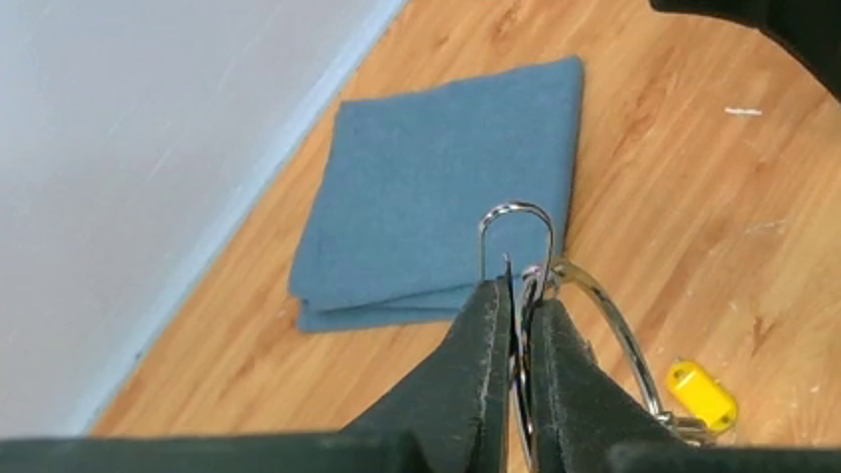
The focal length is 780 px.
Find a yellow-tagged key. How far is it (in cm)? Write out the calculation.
Position in the image: (692, 384)
Edge pixels: (672, 367), (733, 424)
Apparent size = sqrt((733 - 672)^2 + (424 - 367)^2) = 83 px
Physical size ≈ 4.8 cm
Depth = focal length * physical size / apparent size = 780 * 4.8 / 83 = 45.1 cm
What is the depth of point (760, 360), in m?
0.437
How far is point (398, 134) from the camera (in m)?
0.663
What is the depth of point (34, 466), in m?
0.033
